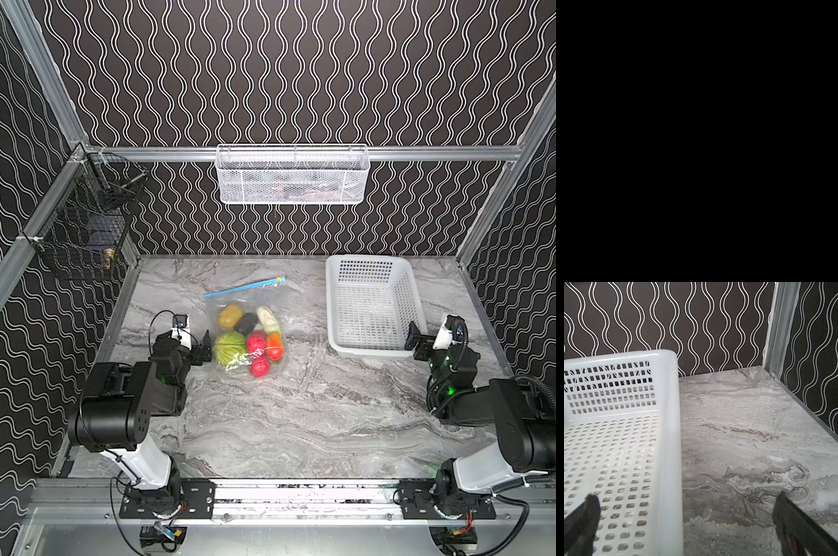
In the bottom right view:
**Question:** What lateral offset separates the white perforated basket @ (608,359) from the gripper's fingertips?
(1) 127 millimeters to the right (2) 127 millimeters to the left
**Answer:** (2) 127 millimeters to the left

**Question:** How far ahead of the fingertips is the white perforated basket @ (608,359), measured along the gripper's pointing direction?
(1) 231 millimeters (2) 113 millimeters
**Answer:** (1) 231 millimeters

**Question:** How far do you have to raise or lower the gripper, in its own frame, to point straight at the white perforated basket @ (608,359)?
(1) 22 millimeters down (2) 22 millimeters up
**Answer:** (2) 22 millimeters up

